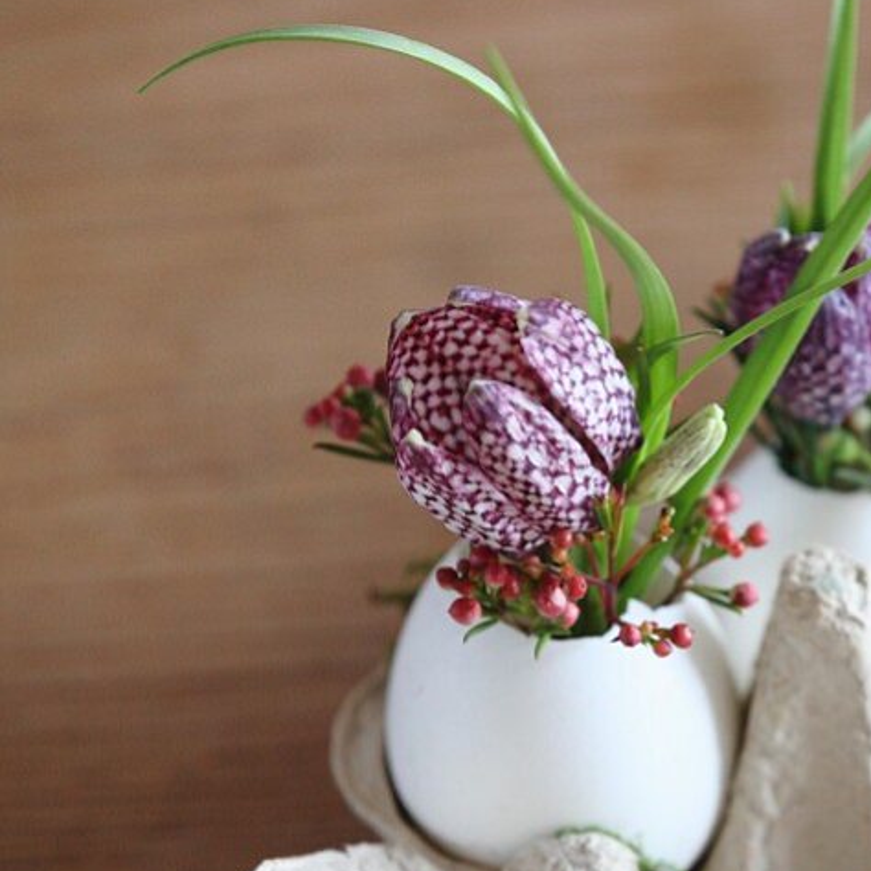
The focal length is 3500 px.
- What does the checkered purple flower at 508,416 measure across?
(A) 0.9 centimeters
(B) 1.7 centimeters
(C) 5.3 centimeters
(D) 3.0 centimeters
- (D) 3.0 centimeters
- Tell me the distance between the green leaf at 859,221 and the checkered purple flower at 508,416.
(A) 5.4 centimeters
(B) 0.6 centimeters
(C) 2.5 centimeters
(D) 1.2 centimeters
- (A) 5.4 centimeters
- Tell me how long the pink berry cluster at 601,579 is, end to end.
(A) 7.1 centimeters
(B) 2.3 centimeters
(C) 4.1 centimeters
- (C) 4.1 centimeters
